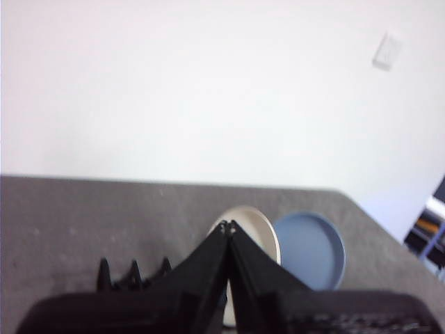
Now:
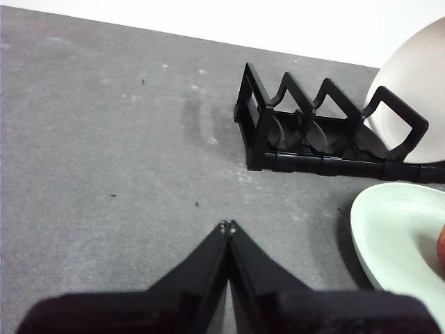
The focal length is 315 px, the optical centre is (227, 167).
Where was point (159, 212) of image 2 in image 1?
out of view
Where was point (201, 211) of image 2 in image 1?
out of view
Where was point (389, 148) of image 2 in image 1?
hidden
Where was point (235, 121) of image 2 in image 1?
hidden
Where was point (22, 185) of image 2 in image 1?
out of view
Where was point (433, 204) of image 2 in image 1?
out of view
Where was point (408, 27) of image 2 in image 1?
[246, 158]
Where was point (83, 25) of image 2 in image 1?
out of view
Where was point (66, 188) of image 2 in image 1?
out of view
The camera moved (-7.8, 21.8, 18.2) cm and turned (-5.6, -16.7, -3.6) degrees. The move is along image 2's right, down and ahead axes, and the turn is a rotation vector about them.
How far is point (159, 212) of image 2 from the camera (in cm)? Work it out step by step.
In image 1: out of view, so can't triangulate
Depth: about 27.5 cm
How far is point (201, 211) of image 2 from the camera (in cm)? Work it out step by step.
In image 1: out of view, so can't triangulate
Depth: about 28.5 cm
